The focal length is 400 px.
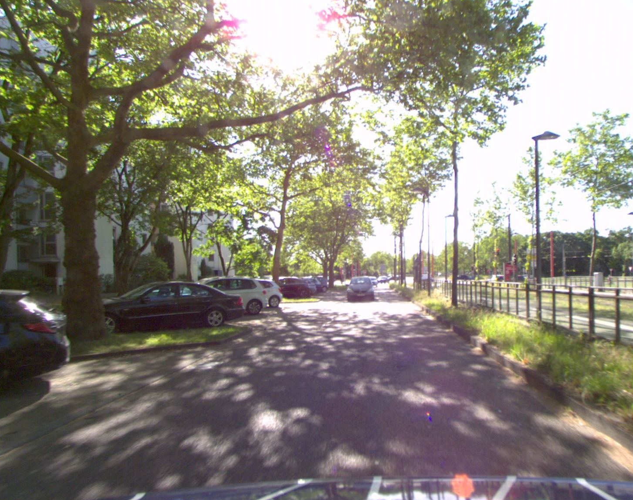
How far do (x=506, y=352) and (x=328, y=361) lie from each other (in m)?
3.40

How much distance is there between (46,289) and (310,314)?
22727 millimetres

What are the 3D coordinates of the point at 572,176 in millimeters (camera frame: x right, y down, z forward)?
(17195, -4928, 24347)

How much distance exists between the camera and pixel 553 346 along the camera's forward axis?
21.0 ft

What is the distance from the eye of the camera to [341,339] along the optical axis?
10351mm

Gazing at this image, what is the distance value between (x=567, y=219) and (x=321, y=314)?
103ft

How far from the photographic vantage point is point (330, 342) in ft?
33.3

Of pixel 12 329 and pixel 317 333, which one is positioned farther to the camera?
pixel 317 333

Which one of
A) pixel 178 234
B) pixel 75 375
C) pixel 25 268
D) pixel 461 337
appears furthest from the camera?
pixel 178 234

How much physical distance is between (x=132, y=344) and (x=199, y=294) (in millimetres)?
4242

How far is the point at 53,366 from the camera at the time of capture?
5.99 m

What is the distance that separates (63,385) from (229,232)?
3546 centimetres

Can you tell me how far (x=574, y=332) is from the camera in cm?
770

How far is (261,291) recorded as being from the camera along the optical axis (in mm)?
17101

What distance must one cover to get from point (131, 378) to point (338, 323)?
25.9 ft

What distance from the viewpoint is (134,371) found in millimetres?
7667

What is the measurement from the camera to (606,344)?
6.37 metres

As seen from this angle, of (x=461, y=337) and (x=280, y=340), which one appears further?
(x=280, y=340)

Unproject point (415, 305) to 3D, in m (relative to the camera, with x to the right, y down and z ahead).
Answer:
(5.31, 2.87, 19.91)

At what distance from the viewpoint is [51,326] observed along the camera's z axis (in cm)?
629

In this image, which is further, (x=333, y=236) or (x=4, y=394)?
(x=333, y=236)

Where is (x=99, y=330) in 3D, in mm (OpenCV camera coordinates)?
(-4485, 1752, 9185)

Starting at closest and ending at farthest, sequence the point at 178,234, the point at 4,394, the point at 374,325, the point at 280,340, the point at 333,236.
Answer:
the point at 4,394 < the point at 280,340 < the point at 374,325 < the point at 178,234 < the point at 333,236
